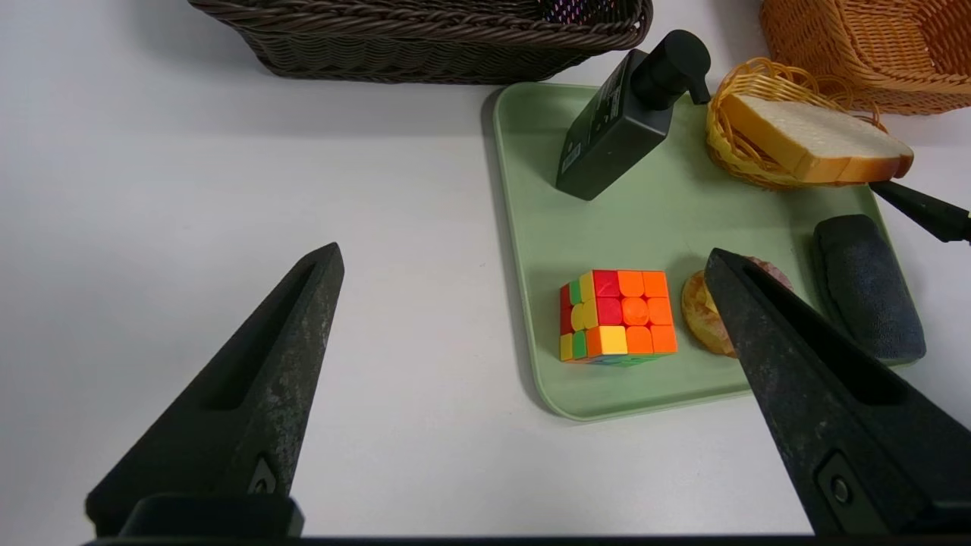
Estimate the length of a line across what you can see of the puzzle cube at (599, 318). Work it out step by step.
Real size ≈ 7.4 cm
Opposite edges: (560, 318), (672, 318)
Size in pixels = 672 − 560 = 112 px
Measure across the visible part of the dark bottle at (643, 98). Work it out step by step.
Real size ≈ 13.4 cm
Opposite edges: (558, 173), (704, 46)
Size in pixels = √((704 − 558)² + (173 − 46)²) = 194 px
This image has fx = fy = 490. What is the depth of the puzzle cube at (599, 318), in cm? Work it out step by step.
Depth = focal length × real size / size in pixels = 490 × 7.4 / 112 = 32.4 cm
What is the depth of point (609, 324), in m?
0.304
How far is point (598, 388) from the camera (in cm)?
35.0
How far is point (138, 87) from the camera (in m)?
0.329
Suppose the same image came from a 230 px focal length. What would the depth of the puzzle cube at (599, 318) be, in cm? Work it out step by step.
Depth = focal length × real size / size in pixels = 230 × 7.4 / 112 = 15.2 cm
